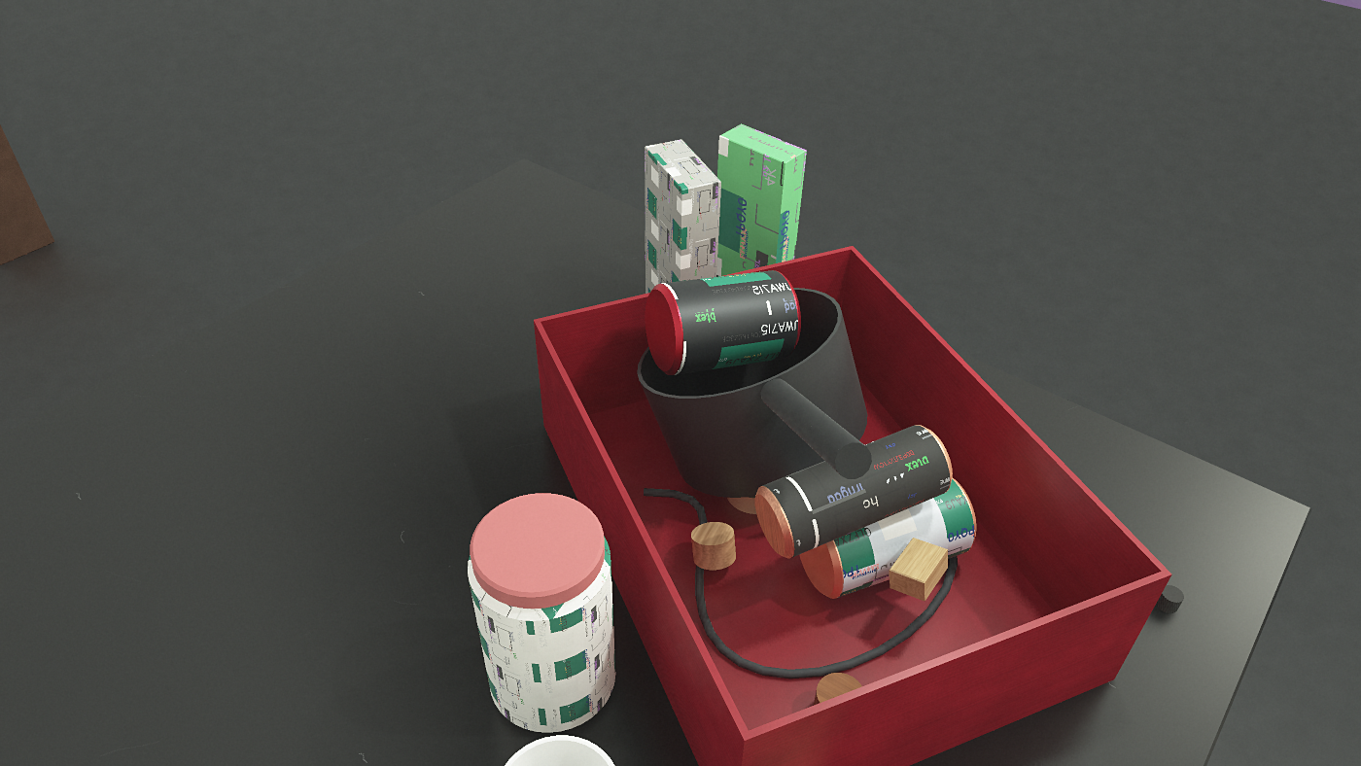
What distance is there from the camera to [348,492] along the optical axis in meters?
0.83

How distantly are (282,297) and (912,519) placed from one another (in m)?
0.68

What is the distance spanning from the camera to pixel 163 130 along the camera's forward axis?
3.19 metres

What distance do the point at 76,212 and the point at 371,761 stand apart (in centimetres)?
273.8

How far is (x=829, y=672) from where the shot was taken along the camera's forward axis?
2.309 ft

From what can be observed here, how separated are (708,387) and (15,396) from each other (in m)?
2.04

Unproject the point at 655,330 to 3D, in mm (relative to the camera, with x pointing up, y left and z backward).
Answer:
(42, 20, -808)

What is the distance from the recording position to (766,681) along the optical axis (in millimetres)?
702

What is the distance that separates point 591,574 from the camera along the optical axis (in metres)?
0.59

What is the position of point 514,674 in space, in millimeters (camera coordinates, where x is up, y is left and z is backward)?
(-182, 104, -626)

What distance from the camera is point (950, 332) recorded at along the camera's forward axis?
2.49 m

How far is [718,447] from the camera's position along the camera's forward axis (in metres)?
0.76

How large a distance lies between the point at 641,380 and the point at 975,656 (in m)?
0.33

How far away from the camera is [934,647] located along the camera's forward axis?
72.6 centimetres

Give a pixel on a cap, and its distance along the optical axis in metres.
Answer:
(1170, 599), 0.749 metres

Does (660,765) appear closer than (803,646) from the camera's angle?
Yes

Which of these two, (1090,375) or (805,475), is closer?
(805,475)

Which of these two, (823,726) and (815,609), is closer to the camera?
(823,726)
